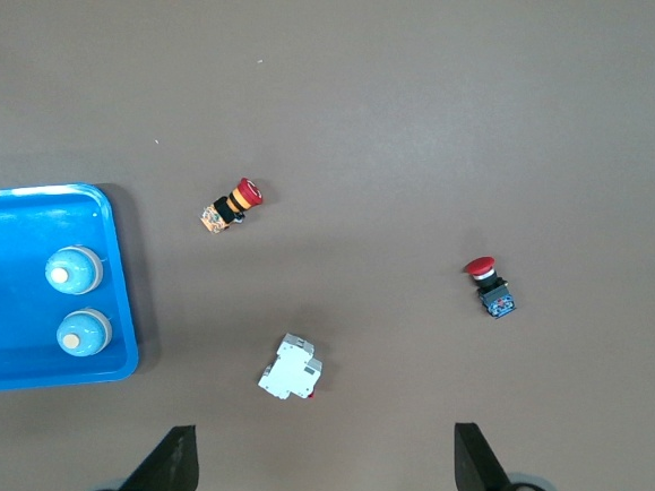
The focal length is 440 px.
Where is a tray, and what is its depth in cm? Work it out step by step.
Position in the image: (36, 221)
Endpoints: (49, 187), (65, 384)
Span in pixels = √((65 − 49)² + (384 − 187)²) = 198 px
Actual span ≈ 26.3 cm
Depth = focal length × actual span / span in pixels = 440 × 26.3 / 198 = 58.4 cm
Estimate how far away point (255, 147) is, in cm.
56.3
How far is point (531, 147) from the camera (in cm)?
56.6
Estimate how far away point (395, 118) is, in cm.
55.7
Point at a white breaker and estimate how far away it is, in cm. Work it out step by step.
Position in the image: (295, 372)
Endpoints: (280, 397), (308, 341)
Span in pixels = √((308 − 280)² + (397 − 341)²) = 63 px
Actual span ≈ 8.4 cm
Depth = focal length × actual span / span in pixels = 440 × 8.4 / 63 = 58.7 cm
